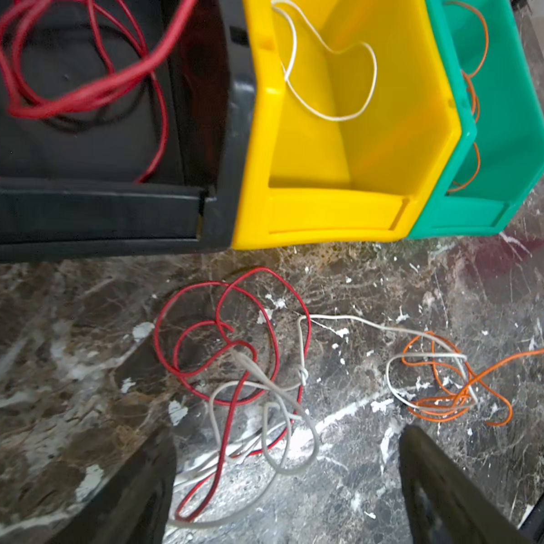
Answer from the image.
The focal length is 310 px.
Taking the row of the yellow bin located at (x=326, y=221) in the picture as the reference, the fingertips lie below it.
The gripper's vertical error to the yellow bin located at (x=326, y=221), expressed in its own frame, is 0.037 meters up.
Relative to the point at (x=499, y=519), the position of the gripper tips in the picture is higher.
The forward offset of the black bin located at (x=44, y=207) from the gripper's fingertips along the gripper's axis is 0.036 meters.
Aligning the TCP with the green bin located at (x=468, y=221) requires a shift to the right.
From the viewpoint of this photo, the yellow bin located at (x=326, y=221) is 0.161 meters away.
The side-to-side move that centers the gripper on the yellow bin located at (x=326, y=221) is 0.021 meters to the right.
